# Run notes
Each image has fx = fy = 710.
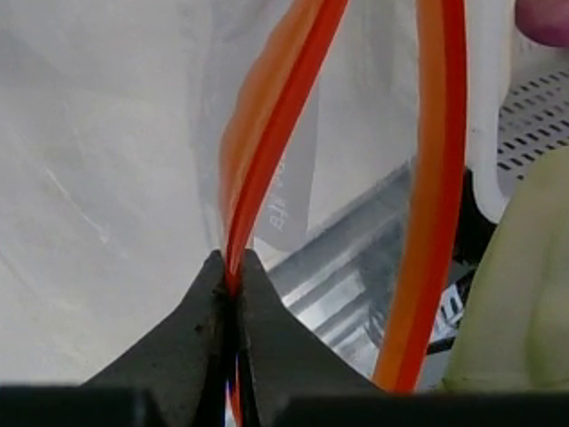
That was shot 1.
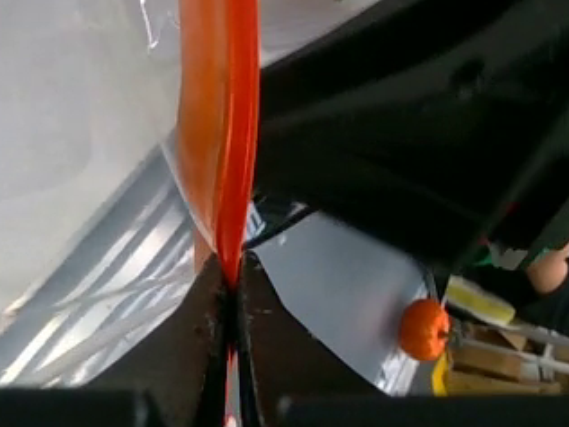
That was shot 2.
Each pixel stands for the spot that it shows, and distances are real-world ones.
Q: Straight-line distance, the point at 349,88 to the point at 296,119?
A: Approximately 1.6 centimeters
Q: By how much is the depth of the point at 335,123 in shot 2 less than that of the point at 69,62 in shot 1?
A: 12.1 centimeters
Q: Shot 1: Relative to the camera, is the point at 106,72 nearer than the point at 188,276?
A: Yep
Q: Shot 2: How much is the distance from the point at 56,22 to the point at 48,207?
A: Approximately 11.3 centimeters
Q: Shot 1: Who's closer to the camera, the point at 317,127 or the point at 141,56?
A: The point at 141,56
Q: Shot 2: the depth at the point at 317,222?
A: Approximately 71.9 centimeters
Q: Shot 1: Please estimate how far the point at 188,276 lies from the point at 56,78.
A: Approximately 13.5 centimeters
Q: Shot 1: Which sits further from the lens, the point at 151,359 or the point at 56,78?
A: The point at 56,78
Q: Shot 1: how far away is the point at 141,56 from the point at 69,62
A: Approximately 3.5 centimeters
